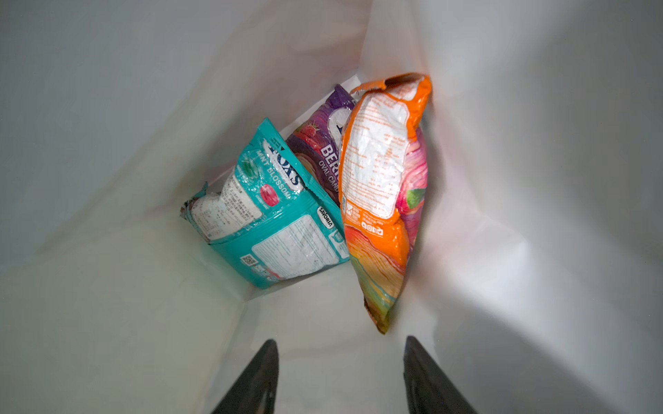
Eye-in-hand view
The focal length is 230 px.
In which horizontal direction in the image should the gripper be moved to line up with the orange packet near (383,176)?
Right
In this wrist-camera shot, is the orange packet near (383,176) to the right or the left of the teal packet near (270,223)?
Right
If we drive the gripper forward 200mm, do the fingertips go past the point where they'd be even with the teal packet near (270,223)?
Yep
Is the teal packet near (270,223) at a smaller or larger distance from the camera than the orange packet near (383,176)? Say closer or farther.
Farther
